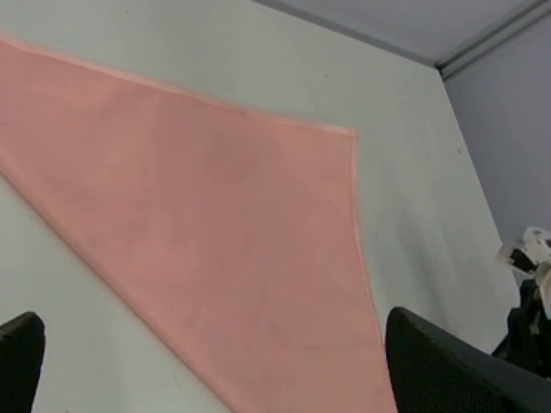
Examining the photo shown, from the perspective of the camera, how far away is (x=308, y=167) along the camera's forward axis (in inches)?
23.89

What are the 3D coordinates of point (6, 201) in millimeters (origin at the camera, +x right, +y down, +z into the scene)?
(-179, -4, 373)

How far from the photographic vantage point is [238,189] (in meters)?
0.525

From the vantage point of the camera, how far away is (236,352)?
450mm

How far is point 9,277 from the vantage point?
353 millimetres

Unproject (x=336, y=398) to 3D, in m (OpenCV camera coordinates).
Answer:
(0.052, 0.166, 0.502)

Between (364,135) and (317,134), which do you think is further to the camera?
(364,135)

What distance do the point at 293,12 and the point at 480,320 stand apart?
432 mm

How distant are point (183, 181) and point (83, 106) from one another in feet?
0.327

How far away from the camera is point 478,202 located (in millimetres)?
843

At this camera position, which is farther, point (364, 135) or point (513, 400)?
point (364, 135)

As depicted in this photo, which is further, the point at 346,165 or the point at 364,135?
the point at 364,135

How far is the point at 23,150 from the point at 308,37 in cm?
41.5

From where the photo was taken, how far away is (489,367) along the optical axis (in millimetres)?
108

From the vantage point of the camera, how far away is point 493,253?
81.5cm

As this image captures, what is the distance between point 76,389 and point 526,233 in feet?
1.319

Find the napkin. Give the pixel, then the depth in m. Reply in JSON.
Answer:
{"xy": [214, 317], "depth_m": 0.450}

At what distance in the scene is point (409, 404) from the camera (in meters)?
0.133
